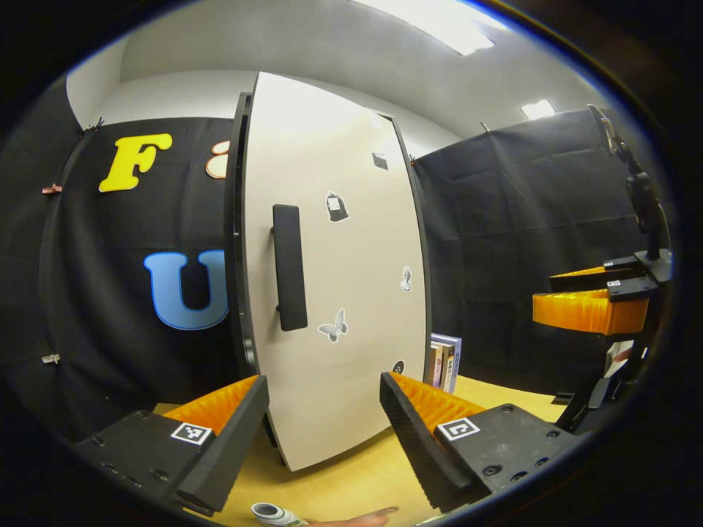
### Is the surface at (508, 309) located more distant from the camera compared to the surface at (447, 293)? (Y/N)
N

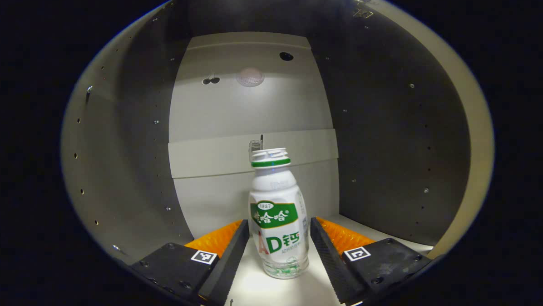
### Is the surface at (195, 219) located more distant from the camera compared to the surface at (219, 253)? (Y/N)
Y

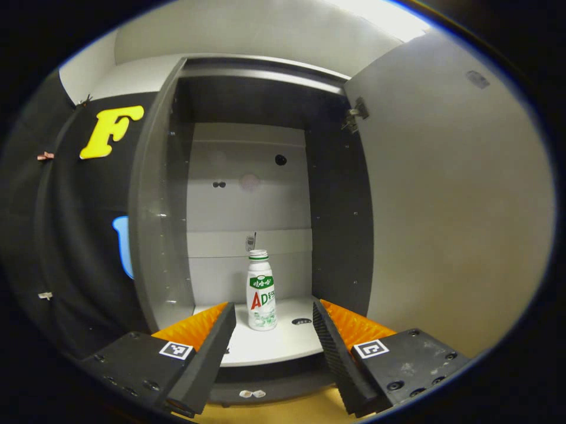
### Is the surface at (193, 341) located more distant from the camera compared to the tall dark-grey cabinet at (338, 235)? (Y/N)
N

